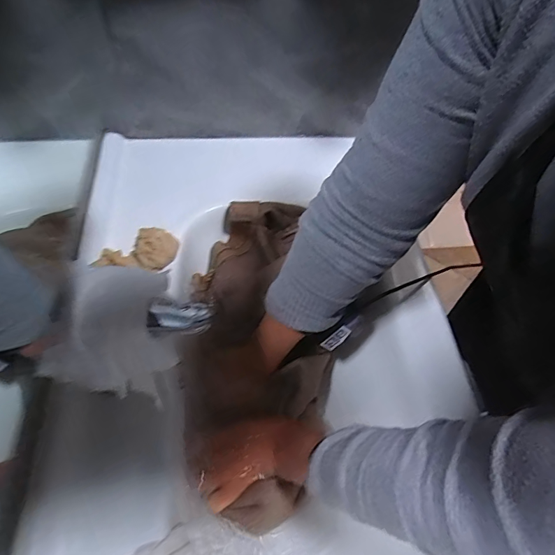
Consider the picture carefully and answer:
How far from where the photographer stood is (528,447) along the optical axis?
0.222 m

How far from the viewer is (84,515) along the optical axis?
38.6 centimetres

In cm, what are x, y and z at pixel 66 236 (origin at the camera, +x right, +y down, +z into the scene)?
(-30.6, -5.9, 56.3)

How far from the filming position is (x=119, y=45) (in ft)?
1.680

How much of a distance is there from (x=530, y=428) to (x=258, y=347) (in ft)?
1.115

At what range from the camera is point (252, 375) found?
509 mm

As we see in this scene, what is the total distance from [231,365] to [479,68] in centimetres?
40.9

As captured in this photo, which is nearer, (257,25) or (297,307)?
(297,307)

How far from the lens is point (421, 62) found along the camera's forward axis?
25.9cm

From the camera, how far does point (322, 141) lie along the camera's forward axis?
681 mm

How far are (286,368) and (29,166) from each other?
51.1 cm

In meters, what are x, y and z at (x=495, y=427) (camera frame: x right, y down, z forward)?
(0.149, 0.102, 0.266)

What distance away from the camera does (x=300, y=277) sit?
1.328ft

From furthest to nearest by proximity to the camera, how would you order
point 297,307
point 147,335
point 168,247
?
point 168,247 → point 297,307 → point 147,335

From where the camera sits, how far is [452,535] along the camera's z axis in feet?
0.795

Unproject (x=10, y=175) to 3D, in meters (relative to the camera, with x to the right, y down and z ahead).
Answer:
(-0.410, -0.156, 0.598)

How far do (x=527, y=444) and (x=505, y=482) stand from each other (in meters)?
0.025

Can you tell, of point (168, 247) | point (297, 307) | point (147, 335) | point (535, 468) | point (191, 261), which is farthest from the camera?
point (191, 261)

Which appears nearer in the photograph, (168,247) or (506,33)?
(506,33)

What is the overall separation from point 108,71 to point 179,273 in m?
0.302

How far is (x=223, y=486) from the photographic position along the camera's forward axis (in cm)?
44.9

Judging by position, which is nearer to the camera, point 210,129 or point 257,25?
point 257,25

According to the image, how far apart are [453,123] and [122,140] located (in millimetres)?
540
